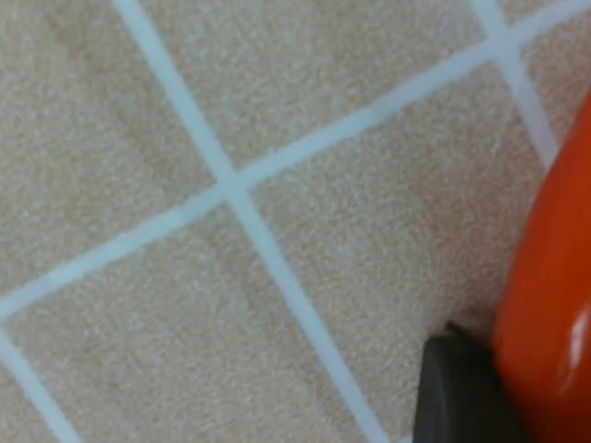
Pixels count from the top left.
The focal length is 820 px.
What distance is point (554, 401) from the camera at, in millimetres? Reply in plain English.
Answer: In camera coordinates, point (554, 401) has a depth of 96 millimetres.
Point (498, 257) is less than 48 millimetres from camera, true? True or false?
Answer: False
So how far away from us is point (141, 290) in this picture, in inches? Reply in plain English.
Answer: The camera sees point (141, 290) at a depth of 4.5 inches.
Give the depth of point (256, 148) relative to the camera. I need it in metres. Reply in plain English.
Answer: Point (256, 148) appears at a camera distance of 0.110 metres.
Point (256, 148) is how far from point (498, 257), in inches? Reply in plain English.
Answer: A straight line from point (498, 257) to point (256, 148) would be 1.5 inches long.
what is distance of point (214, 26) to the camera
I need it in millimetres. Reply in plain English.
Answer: The camera is separated from point (214, 26) by 104 millimetres.
